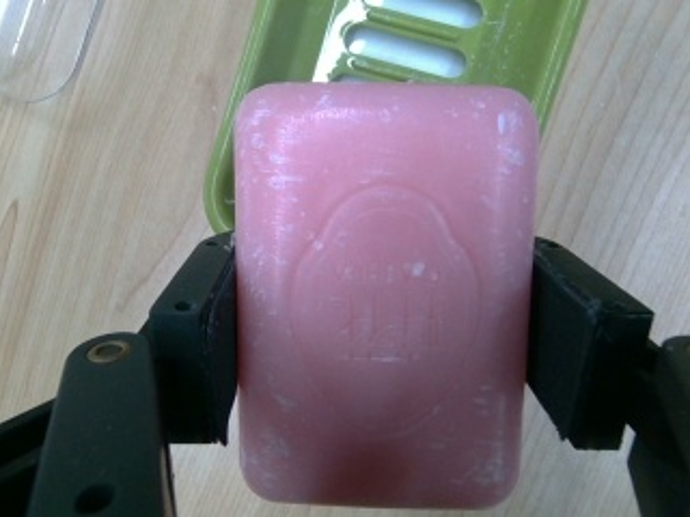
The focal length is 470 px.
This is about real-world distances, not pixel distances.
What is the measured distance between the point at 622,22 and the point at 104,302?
216 millimetres

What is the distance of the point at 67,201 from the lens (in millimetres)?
180

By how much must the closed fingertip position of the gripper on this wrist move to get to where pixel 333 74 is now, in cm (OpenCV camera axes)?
(-1.0, -7.1, 4.7)

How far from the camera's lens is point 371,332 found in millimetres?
72

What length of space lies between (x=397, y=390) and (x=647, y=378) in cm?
3.4

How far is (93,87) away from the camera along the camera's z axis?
178mm

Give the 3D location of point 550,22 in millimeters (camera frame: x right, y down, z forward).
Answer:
(59, -68, 136)

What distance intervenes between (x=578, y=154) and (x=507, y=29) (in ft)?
0.17

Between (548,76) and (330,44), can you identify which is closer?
(548,76)

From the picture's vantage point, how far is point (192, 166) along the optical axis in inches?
6.94

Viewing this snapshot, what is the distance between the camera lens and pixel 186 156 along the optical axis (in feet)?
0.58

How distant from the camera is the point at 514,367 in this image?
7.7cm

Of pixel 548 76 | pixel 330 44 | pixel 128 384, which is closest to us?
pixel 128 384

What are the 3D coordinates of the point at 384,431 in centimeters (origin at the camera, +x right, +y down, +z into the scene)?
(0.6, 2.8, 7.5)

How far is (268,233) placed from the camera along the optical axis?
0.229ft

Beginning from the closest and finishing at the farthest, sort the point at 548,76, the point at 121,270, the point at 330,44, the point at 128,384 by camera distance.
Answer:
the point at 128,384, the point at 548,76, the point at 330,44, the point at 121,270

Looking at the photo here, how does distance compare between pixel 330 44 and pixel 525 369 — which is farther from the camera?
pixel 330 44

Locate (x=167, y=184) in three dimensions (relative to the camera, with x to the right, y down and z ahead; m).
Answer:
(-0.069, -0.029, 0.177)

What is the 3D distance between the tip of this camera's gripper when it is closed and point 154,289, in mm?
104

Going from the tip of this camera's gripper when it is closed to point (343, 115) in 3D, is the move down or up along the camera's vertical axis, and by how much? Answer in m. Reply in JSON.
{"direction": "up", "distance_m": 0.029}

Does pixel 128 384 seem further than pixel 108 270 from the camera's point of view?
No

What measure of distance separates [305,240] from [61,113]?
162 millimetres

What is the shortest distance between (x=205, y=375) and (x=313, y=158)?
0.116ft

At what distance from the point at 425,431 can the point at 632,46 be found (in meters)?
0.16

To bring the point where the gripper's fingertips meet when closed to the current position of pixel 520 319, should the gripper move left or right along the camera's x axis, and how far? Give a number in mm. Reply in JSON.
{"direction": "right", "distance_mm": 22}

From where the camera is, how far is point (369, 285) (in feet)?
0.23

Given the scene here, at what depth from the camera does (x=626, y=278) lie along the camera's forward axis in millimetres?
168
